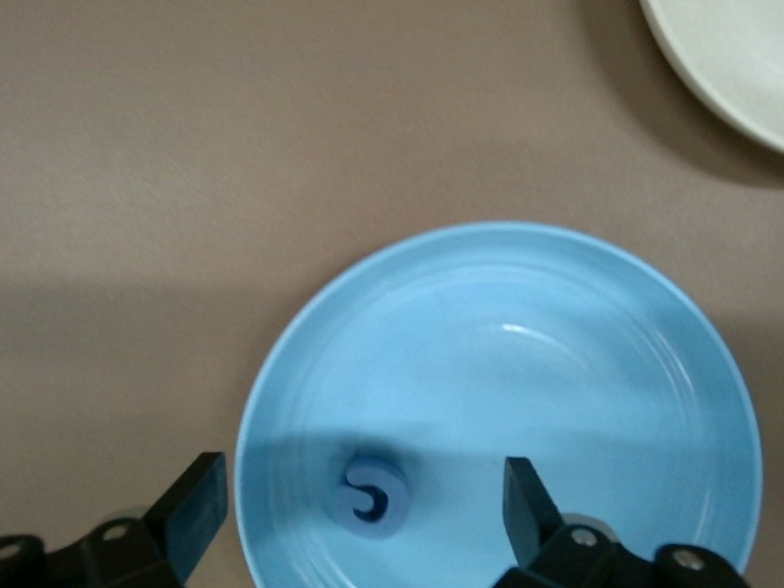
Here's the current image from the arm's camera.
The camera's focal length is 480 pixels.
> Swinging the camera right or left would put the blue plate at (588, 369) farther from the centre of view. Which is it?
left
> Which side should I shove the pale plate at (735, 63) from, right or left, so it slides out of the frame across the more distant side edge?
right
